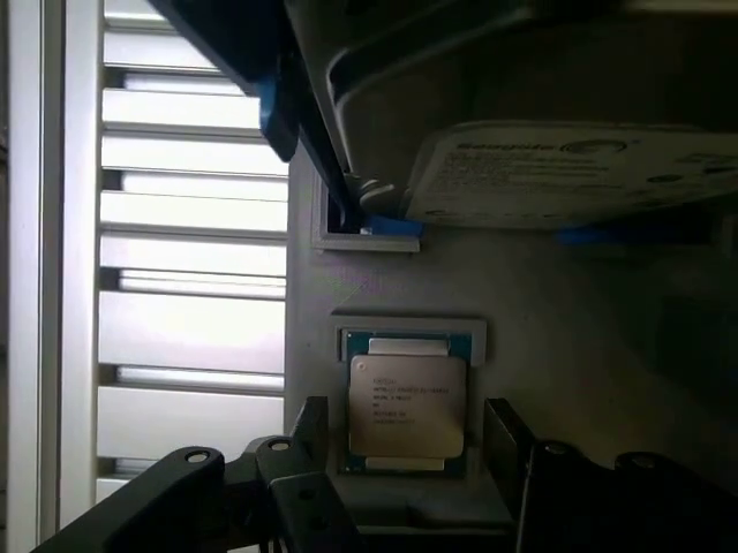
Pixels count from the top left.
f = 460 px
Locate the cpu with one point.
=> (408,398)
please estimate depth for point (684,287)
A rough figure will do. Say it as you would aloud.
=> Seventeen centimetres.
